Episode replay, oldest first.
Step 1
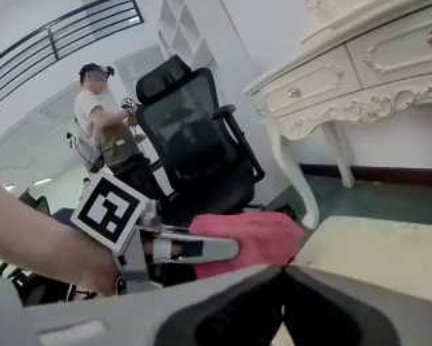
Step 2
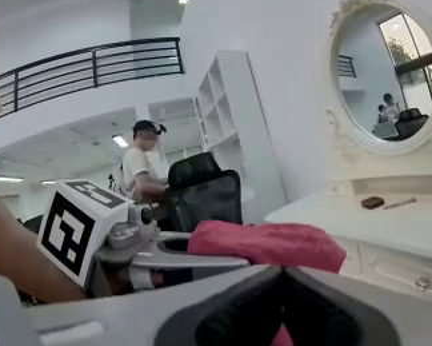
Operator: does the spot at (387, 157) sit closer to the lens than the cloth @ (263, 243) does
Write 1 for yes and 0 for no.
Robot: 0
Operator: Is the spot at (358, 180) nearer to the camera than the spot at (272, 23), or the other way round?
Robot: spot at (358, 180)
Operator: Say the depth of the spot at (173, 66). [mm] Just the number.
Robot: 3675
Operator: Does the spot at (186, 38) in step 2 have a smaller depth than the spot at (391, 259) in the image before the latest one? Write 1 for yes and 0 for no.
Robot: 0
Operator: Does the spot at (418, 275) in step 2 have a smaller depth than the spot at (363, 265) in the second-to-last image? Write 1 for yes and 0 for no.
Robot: 0
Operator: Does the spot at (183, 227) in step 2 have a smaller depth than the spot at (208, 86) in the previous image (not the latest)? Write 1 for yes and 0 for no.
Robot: 0
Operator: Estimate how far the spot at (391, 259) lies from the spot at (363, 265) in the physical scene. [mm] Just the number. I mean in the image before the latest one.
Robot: 43
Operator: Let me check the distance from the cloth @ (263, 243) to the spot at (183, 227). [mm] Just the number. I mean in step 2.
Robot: 1207
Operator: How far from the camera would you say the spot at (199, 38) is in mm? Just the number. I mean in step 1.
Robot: 1386
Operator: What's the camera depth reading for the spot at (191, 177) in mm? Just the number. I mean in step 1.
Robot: 1215
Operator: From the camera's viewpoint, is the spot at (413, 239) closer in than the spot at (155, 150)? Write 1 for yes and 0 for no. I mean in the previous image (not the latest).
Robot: 1
